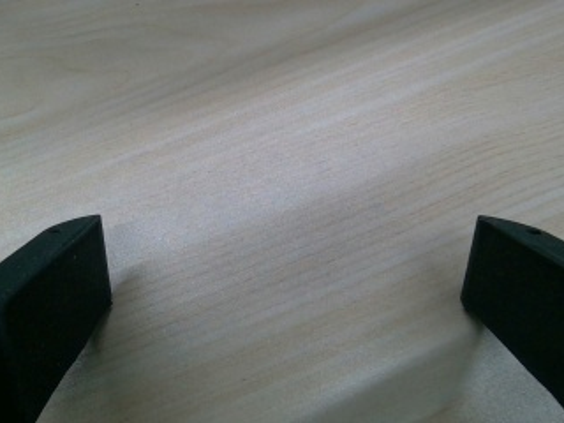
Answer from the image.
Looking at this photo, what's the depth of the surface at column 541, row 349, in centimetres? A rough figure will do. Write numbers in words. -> eight centimetres
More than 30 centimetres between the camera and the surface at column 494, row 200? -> no
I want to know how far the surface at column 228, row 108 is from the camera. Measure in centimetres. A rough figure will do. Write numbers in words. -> eighteen centimetres
